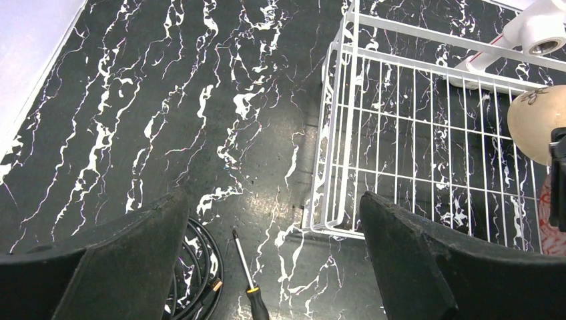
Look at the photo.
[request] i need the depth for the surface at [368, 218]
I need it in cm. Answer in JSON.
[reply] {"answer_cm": 13.7}
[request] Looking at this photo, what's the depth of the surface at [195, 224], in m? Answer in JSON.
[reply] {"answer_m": 0.357}
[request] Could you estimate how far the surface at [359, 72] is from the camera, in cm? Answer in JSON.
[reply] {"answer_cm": 45.6}
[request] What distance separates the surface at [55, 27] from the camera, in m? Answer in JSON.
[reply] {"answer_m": 0.389}
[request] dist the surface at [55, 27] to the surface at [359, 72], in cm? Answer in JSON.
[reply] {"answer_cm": 44.0}
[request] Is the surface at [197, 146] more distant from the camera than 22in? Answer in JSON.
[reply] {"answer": false}
